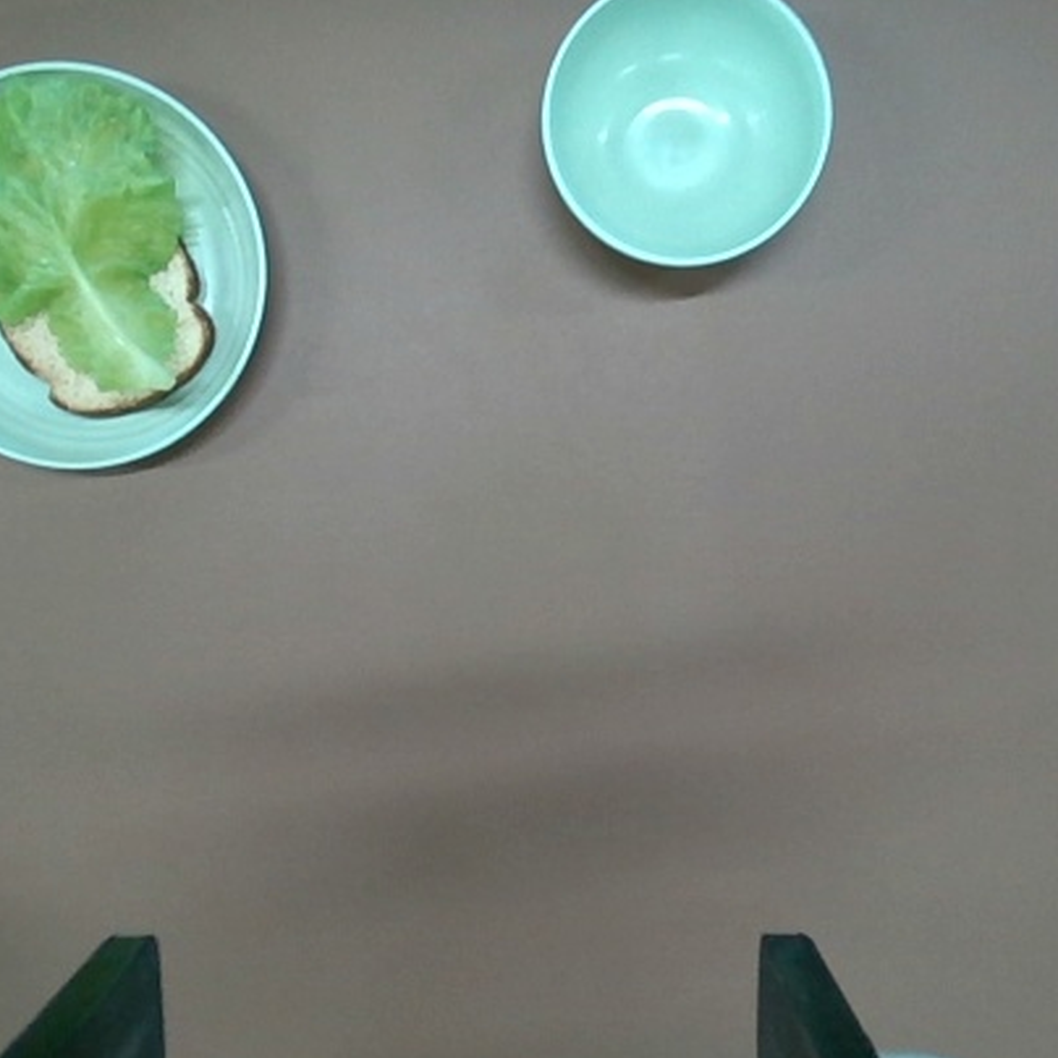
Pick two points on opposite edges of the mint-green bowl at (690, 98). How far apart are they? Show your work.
Real size ≈ 13.4 cm
Edge pixels: (543, 116), (831, 116)
Size in the image = 831 − 543 = 288 px
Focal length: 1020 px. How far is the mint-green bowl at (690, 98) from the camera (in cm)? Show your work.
Distance from the camera = focal length × real size ÷ size in the image = 1020 × 13.4 ÷ 288 = 47.5 cm
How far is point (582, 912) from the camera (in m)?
0.57
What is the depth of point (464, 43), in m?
0.52
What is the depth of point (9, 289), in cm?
50.5
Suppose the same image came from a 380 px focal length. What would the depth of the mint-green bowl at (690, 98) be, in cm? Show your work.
Distance from the camera = focal length × real size ÷ size in the image = 380 × 13.4 ÷ 288 = 17.7 cm
